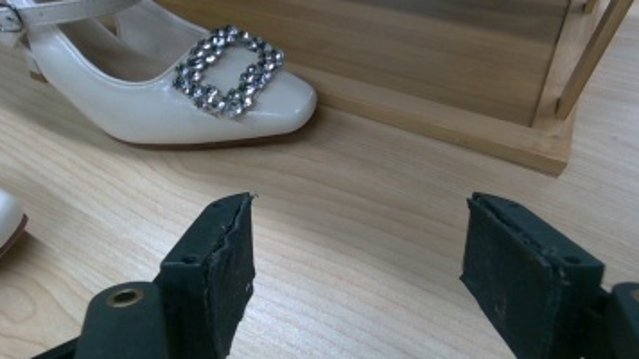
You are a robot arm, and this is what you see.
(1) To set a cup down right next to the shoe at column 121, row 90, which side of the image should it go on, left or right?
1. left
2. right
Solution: 1. left
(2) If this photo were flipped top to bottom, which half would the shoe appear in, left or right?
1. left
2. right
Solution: 1. left
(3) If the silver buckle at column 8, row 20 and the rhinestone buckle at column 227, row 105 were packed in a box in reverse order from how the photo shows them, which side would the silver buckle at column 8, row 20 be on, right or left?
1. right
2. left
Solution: 1. right
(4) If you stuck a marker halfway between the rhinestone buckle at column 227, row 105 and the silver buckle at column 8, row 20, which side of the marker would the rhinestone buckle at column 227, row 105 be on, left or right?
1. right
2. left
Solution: 1. right
